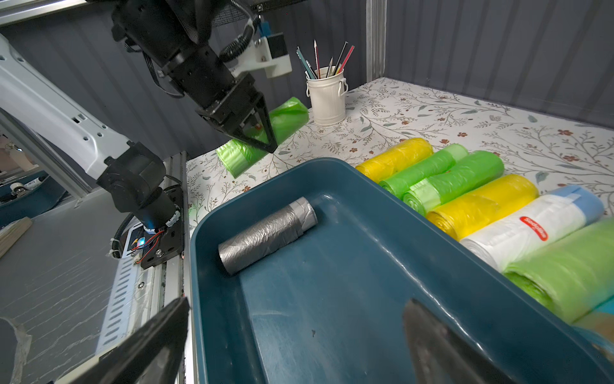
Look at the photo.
Question: How far does the bright green roll at x=438, y=163 sit from the white roll at x=551, y=218? Measure in millimetres.
Answer: 135 millimeters.

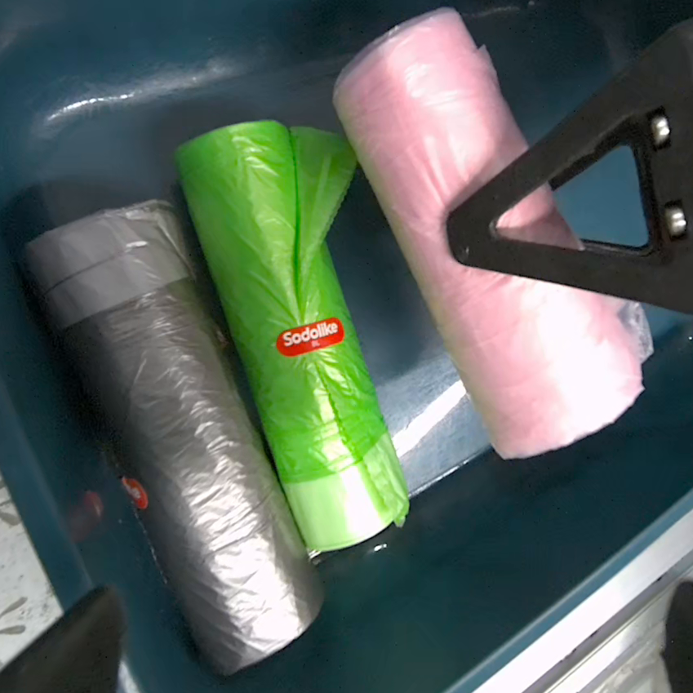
Question: How far does the pink roll at x=546, y=345 sit from the grey roll at x=132, y=321? Measure in millimetres.
Answer: 127 millimeters.

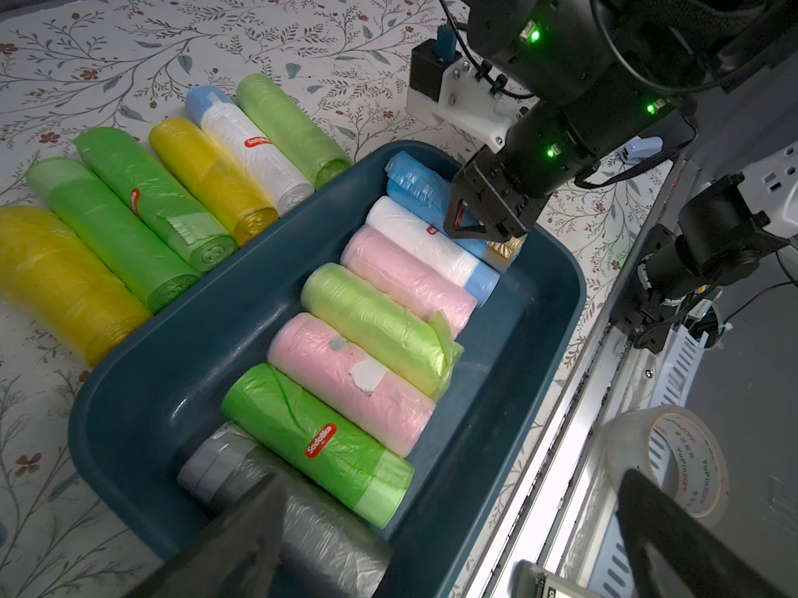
Question: How far does the tape roll at x=638, y=430 sit from the dark teal storage box at x=146, y=412? Measure in millimetres.
Answer: 400 millimeters.

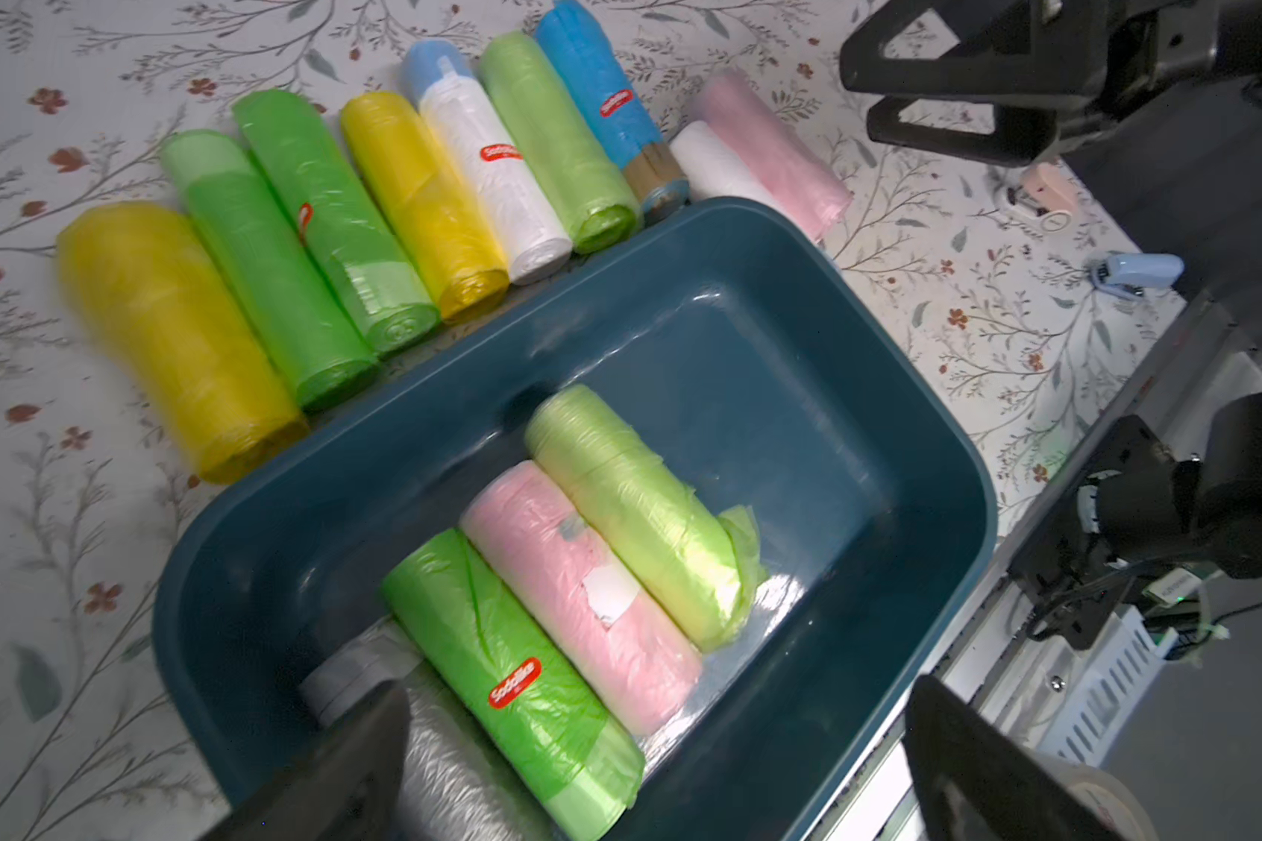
Question: How far does the bright green roll at x=582, y=182 sit from the pink roll at x=552, y=558? Measure in millimetres.
Answer: 209 millimeters.

